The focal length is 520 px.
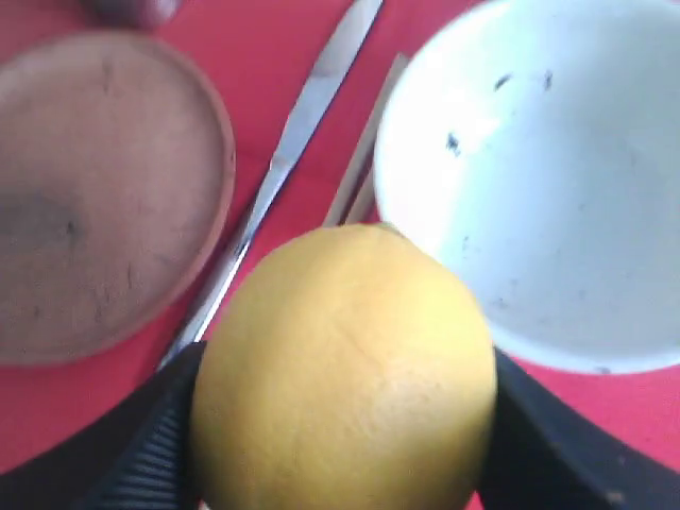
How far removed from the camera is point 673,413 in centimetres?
18.8

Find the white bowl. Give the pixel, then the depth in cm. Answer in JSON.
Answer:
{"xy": [542, 181], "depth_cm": 21.5}

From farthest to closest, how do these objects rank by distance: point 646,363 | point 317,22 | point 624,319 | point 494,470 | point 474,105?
point 317,22
point 474,105
point 624,319
point 646,363
point 494,470

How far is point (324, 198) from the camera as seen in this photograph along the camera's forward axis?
0.23 metres

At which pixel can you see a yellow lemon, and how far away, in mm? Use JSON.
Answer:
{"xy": [345, 372], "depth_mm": 80}

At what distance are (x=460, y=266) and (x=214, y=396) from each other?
14.0cm

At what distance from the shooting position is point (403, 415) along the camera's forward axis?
8.0 cm

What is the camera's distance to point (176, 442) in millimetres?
92

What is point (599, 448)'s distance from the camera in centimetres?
7.6

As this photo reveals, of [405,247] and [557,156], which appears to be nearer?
[405,247]

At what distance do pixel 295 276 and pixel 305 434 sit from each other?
2.6 cm

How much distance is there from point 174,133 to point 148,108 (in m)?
0.02

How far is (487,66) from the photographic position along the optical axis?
20.0cm

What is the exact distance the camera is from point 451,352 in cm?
8.7

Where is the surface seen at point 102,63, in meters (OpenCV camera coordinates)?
(-0.115, -0.084, 0.258)

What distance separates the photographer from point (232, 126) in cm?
24.6

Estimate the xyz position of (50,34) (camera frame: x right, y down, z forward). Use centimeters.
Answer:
(-15.0, -10.4, 27.6)

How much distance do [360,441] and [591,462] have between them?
32 millimetres

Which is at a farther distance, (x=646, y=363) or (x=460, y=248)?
(x=460, y=248)
